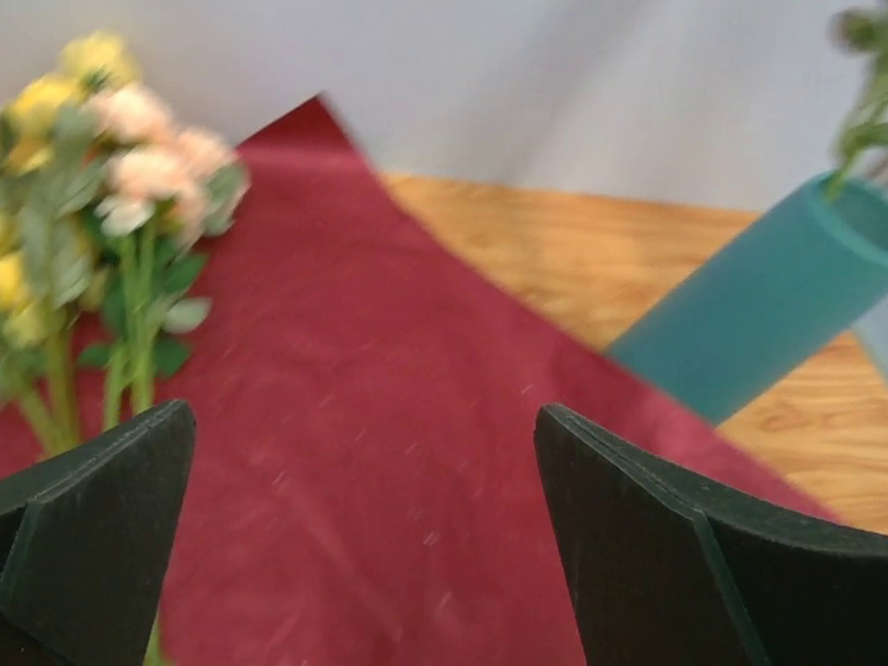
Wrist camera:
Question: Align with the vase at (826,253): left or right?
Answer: right

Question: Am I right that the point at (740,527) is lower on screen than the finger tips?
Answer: yes

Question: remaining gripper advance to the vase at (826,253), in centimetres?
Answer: about 15.8 cm

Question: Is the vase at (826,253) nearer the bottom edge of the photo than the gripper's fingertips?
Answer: no

